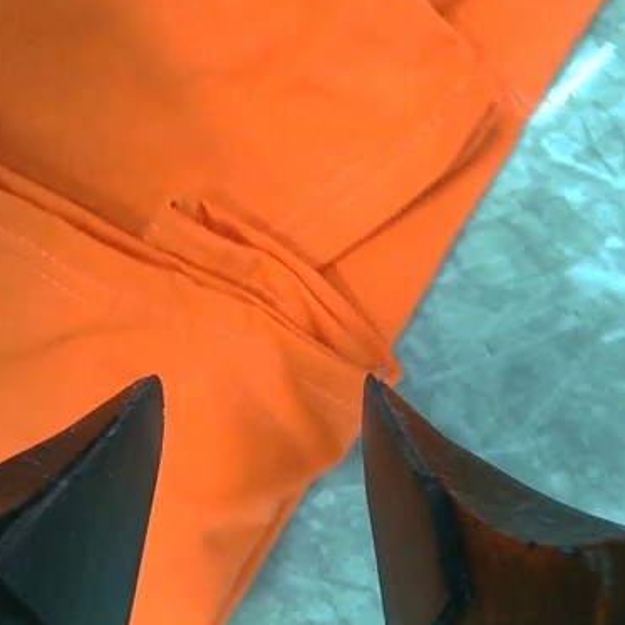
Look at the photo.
Input: What left-right shift would put the TCP in line with the orange fabric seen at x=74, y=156? (in m)
Output: 0.058 meters left
Input: how far ahead along the gripper direction is the orange fabric
(in m)
Output: 0.080 meters
